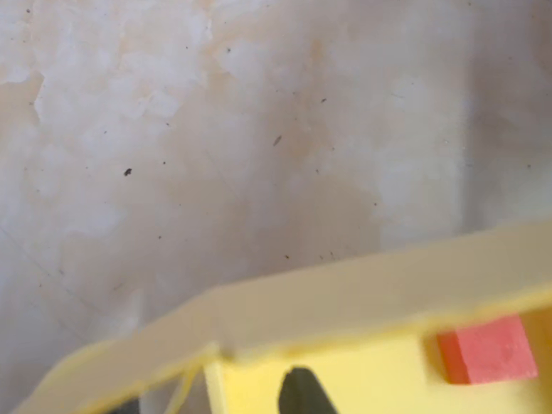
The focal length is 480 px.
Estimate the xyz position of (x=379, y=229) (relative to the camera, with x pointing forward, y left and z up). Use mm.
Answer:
(241, -47, -8)

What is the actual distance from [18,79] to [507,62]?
10.62 inches

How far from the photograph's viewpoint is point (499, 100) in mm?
271

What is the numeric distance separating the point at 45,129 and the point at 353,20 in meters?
0.18

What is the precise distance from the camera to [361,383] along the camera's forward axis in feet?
0.70

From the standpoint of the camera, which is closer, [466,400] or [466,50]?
[466,400]

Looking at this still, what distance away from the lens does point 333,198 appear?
243 millimetres

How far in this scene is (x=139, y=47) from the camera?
0.832 feet

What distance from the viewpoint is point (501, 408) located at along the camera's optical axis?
0.22 m

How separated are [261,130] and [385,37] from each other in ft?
0.30

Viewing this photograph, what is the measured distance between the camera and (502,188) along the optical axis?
256mm

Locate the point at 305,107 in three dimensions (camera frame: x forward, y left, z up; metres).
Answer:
(0.256, -0.015, 0.050)

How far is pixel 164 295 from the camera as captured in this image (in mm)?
219

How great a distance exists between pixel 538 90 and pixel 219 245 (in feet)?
0.62

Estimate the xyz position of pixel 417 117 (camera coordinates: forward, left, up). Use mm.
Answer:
(262, -72, 46)

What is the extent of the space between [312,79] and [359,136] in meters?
0.04

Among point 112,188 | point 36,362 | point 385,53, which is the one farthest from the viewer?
point 385,53

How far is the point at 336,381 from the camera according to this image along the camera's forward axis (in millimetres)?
211

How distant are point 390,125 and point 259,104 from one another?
0.07 metres

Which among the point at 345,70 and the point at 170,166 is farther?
the point at 345,70

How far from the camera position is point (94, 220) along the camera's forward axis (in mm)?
224

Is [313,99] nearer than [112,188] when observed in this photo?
No

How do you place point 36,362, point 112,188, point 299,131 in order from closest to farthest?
point 36,362
point 112,188
point 299,131
